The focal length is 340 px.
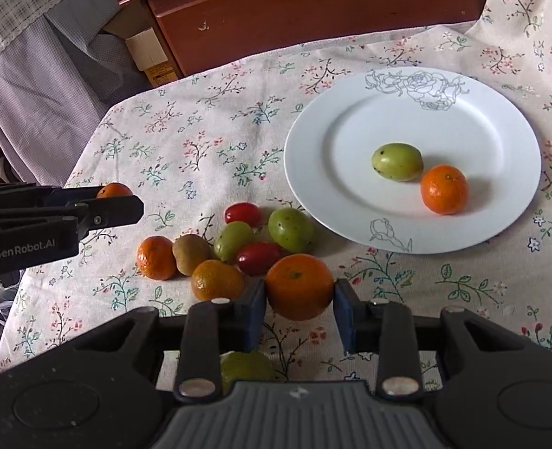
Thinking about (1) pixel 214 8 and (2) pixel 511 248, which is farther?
(1) pixel 214 8

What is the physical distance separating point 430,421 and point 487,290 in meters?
0.162

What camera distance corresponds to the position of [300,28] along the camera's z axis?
0.364m

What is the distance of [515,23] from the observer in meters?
0.253

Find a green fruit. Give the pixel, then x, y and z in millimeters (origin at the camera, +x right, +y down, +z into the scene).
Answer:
(397,162), at (82, -42, 222)

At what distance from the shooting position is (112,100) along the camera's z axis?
1.901 ft

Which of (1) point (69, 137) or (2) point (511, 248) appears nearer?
(2) point (511, 248)

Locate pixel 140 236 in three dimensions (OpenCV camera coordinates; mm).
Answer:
(-121, 12, 291)

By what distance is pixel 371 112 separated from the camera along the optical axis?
0.286m

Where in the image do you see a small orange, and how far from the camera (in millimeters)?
(444,190), 194 millimeters

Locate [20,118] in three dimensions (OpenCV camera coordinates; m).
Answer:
(-0.509, -0.197, 0.520)

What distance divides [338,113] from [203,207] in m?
0.142

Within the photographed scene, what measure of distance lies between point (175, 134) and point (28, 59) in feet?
1.293

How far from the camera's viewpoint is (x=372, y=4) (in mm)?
324

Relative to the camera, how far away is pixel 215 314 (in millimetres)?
93

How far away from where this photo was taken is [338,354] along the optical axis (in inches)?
7.27

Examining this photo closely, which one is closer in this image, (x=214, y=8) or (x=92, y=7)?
(x=214, y=8)

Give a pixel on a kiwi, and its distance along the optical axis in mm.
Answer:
(191, 254), 235 mm

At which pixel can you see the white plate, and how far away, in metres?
(303, 153), 0.269 metres

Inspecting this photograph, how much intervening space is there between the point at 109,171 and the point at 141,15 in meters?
0.443

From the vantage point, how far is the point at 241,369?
0.172 m
